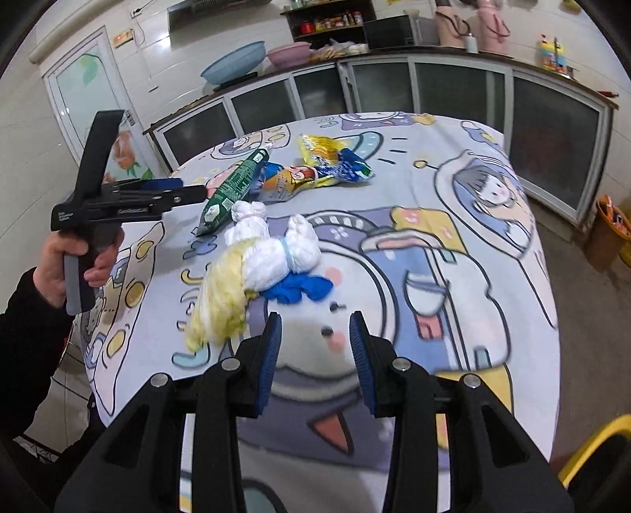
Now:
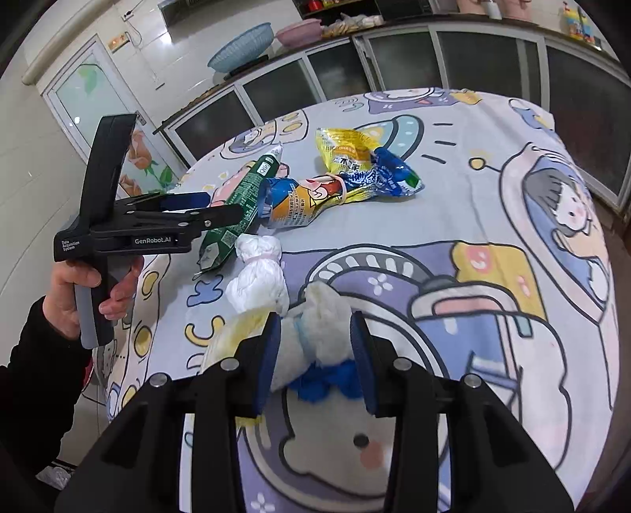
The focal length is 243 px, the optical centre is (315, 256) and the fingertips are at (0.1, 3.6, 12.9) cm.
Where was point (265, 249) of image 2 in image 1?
[256, 209]
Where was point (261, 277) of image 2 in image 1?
[252, 226]
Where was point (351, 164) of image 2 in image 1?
[323, 162]
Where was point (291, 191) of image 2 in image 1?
[279, 171]
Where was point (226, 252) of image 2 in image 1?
[224, 213]
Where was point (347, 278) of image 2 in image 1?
[315, 230]
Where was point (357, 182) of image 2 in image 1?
[326, 173]
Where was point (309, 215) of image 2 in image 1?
[289, 192]
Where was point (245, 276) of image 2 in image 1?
[240, 225]
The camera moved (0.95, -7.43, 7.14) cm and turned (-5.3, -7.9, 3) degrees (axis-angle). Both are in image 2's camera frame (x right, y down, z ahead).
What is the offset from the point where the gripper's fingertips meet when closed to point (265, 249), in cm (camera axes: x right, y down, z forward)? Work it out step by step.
Match in image 1: (256, 209)
Lens distortion: small
With the camera's turn undone = (256, 209) rotated by (5.3, 7.9, -3) degrees = (287, 189)
Shift in y = 189 - 249 = -60 px
Pixels from centre = 189 - 256 = -67 px
Depth = (focal length · move down - pixels from centre · move ahead) / shift = (243 · (-7.43) - (-67) · 7.14) / (-60) = (-1805.49 - (-478.38)) / (-60) = -1327.11 / (-60) = 22.1 cm
Right of the camera = (x - centre x) · depth / focal length = (265 - 315) · 22.1 / 243 = -4.5 cm
Down from the camera = (y - centre y) · depth / focal length = (249 - 256) · 22.1 / 243 = -0.6 cm
From the fingertips = (right, down, depth) - fingertips = (-4.5, -0.6, 22.1) - (0.1, 3.6, 12.9) = (-4.6, -4.2, 9.2) cm
Would the fingertips close on that exact spot? no
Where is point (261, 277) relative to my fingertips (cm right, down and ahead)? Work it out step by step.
Match in image 1: (252, 226)
Lens distortion: small
With the camera's turn undone = (252, 226) rotated by (5.3, 7.9, -3) degrees = (284, 206)
Shift in y = 206 - 277 = -71 px
Pixels from centre = 206 - 256 = -50 px
Depth = (focal length · move down - pixels from centre · move ahead) / shift = (243 · (-7.43) - (-50) · 7.14) / (-71) = (-1805.49 - (-357)) / (-71) = -1448.49 / (-71) = 20.4 cm
Right of the camera ≈ -4.7 cm
Down from the camera ≈ 1.8 cm
From the fingertips = (right, down, depth) - fingertips = (-4.7, 1.8, 20.4) - (0.1, 3.6, 12.9) = (-4.8, -1.8, 7.5) cm
Would the fingertips close on that exact spot? no
